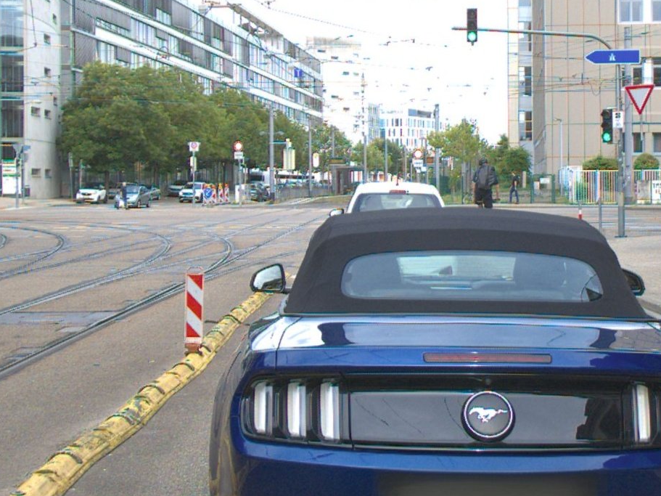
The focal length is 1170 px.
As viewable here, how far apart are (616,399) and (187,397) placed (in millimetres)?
5255

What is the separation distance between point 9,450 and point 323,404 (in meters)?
3.74

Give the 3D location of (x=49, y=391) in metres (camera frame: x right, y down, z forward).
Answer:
(-2.02, 0.98, 8.78)

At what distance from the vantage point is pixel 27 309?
1453cm

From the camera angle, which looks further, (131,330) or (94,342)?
(131,330)

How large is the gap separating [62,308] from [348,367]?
457 inches

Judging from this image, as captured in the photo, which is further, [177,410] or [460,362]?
[177,410]

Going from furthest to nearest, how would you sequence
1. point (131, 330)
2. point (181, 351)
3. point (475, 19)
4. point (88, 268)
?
point (475, 19) → point (88, 268) → point (131, 330) → point (181, 351)

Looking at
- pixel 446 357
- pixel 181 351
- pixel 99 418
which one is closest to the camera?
pixel 446 357

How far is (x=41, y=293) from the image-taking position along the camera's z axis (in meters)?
16.7

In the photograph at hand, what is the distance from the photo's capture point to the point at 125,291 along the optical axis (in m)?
16.5

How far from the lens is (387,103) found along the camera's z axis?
6584 centimetres

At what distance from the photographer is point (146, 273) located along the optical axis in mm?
19999

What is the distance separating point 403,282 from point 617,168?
229 feet

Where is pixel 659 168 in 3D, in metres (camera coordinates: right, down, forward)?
(19.44, -4.42, 67.92)

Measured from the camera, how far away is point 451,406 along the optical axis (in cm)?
360

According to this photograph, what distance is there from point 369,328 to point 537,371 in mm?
781

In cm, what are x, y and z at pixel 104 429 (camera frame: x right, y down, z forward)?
(-139, 106, 747)

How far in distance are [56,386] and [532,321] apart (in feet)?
18.5

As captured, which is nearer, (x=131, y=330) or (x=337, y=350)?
(x=337, y=350)

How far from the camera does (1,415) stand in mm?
7905

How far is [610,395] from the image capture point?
3.57 meters

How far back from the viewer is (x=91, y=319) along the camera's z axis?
1334 cm
